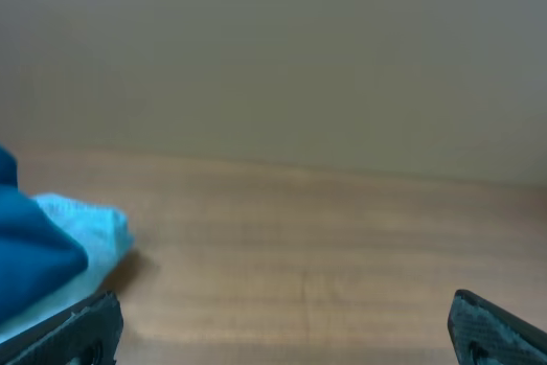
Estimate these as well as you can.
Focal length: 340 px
side offset from the jaws to the dark blue fabric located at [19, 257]: 19.4 centimeters left.
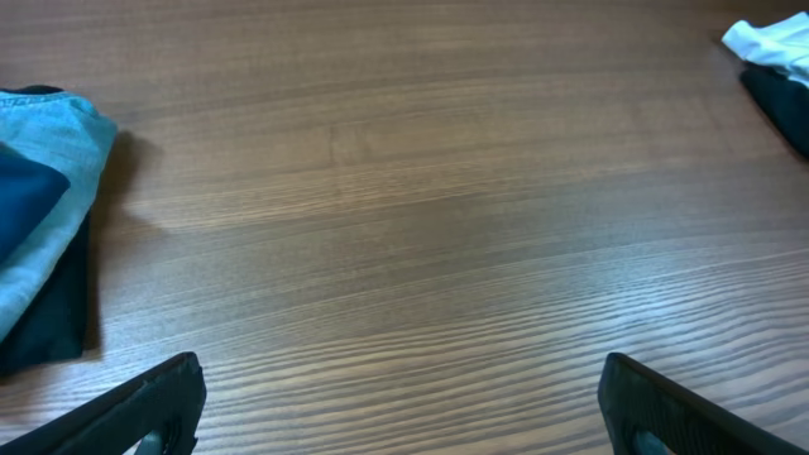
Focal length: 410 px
side offset from the jaws to the dark blue fabric located at [43, 340]: 26.3 centimeters left.
